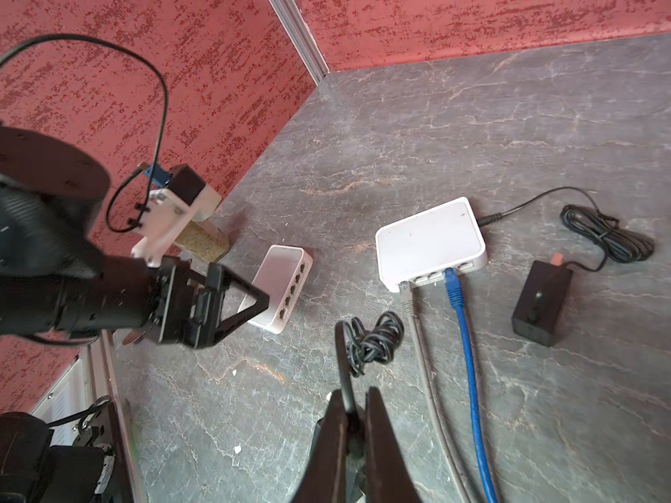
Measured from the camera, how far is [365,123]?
0.488 m

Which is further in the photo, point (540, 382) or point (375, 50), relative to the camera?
point (375, 50)

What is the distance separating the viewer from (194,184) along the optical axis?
28.4 centimetres

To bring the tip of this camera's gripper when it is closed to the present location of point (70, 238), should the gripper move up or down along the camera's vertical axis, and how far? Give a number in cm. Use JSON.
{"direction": "up", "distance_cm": 5.6}

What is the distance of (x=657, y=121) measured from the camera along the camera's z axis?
0.793ft

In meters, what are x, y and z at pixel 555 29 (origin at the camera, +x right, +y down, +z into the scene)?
(0.300, -0.283, 0.360)

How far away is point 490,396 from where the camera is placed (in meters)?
0.213

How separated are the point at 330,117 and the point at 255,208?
0.749 feet

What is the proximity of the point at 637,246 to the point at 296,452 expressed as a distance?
32.5 centimetres

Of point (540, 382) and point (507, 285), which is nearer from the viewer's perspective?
point (540, 382)

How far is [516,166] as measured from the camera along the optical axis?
29.6 centimetres

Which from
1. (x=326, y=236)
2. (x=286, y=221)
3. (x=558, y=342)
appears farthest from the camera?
(x=286, y=221)

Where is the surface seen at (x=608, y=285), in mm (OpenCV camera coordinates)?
(209, 24, 206)

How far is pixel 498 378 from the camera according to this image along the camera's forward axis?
0.215m

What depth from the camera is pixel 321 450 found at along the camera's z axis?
0.069 meters

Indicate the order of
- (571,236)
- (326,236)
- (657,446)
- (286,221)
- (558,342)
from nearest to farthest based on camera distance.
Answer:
(657,446) < (558,342) < (571,236) < (326,236) < (286,221)

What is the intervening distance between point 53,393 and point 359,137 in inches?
28.22

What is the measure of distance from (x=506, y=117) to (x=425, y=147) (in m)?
0.101

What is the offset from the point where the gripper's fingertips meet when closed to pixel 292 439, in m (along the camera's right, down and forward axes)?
(-0.044, 0.121, 0.183)

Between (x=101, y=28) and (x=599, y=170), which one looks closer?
(x=599, y=170)

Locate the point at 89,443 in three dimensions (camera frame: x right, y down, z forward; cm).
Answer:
(-33.7, 24.8, 41.6)

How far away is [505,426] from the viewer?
0.656 ft

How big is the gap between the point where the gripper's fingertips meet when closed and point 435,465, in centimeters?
16.9

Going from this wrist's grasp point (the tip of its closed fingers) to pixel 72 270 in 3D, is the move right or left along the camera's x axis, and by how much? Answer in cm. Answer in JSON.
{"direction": "left", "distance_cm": 17.7}

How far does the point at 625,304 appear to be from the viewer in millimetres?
196

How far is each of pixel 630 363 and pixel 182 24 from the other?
761 millimetres

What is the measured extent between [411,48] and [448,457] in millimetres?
601
